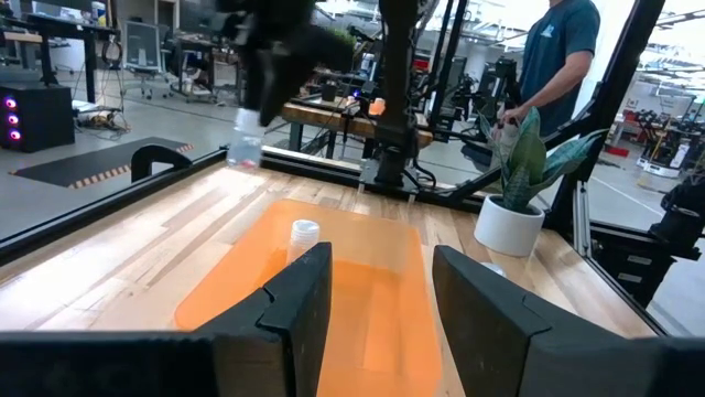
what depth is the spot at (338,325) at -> 35.8 centimeters.
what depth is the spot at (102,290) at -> 34.1 centimeters.
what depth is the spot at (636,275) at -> 74.3 centimeters.
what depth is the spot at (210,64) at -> 465.2 centimeters.
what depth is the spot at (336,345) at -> 33.3 centimeters.
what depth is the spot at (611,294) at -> 52.5 centimeters.
